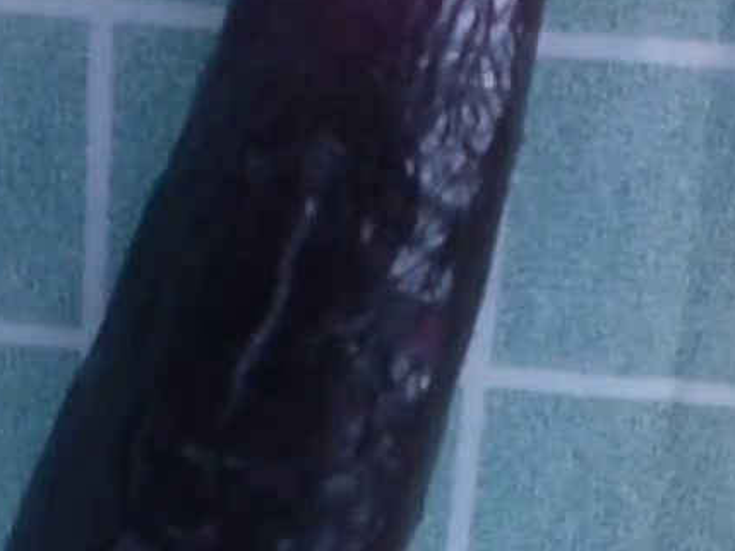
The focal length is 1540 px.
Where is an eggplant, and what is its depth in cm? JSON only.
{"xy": [220, 509], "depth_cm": 15.8}
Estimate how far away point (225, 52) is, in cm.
16.0
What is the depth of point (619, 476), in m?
0.191
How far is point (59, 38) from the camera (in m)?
0.181
